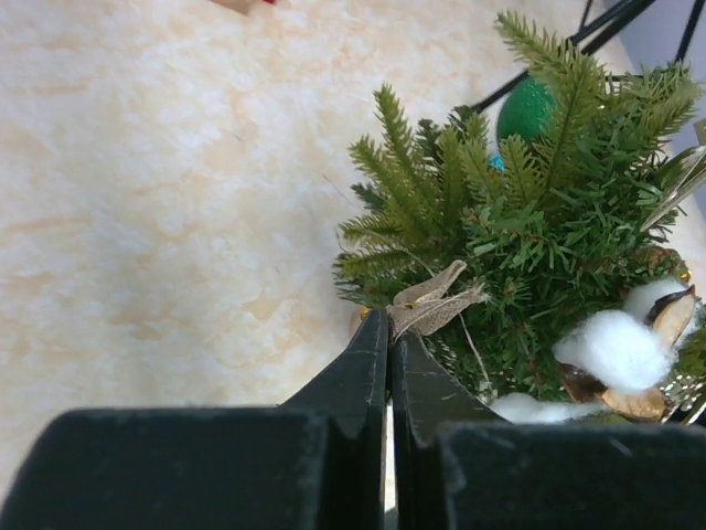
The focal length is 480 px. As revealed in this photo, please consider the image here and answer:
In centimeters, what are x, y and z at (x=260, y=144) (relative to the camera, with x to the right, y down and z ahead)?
(-10.6, -14.0, 56.2)

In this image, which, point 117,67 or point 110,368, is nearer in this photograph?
point 110,368

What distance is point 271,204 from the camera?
1.793ft

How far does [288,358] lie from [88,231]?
0.230m

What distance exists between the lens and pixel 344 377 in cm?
9.3

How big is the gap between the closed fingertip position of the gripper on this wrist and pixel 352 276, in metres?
0.119

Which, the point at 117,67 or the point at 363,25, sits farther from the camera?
the point at 363,25

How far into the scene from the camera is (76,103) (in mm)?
509

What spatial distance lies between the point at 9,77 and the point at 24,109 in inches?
1.46

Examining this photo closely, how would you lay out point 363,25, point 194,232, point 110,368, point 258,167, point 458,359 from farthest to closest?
point 363,25 → point 258,167 → point 194,232 → point 110,368 → point 458,359

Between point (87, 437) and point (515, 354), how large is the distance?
9.22 inches

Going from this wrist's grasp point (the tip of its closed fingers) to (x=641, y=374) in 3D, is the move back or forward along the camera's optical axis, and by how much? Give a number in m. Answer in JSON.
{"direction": "forward", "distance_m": 0.037}

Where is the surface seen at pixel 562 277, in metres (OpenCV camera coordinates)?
(0.101, 0.006, 0.223)

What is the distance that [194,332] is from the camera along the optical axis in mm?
484

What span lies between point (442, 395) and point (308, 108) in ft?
1.843

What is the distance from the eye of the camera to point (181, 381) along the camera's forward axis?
1.535 ft

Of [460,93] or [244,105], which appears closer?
[244,105]

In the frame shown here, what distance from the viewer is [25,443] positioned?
1.373ft

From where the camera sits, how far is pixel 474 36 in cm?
72.8

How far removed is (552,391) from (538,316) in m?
0.038

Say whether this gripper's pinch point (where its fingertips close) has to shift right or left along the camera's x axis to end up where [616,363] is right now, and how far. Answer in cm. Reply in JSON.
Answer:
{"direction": "right", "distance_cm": 9.6}

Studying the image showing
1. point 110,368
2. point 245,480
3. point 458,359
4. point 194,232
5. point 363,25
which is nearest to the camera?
point 245,480

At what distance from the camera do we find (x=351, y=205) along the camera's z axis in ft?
1.894

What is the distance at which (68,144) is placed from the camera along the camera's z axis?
19.49 inches

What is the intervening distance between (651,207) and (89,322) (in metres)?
0.461

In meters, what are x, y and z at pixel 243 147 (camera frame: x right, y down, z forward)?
(-0.124, -0.134, 0.554)

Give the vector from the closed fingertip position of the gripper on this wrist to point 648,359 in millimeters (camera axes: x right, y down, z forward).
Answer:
(110, 19, 37)
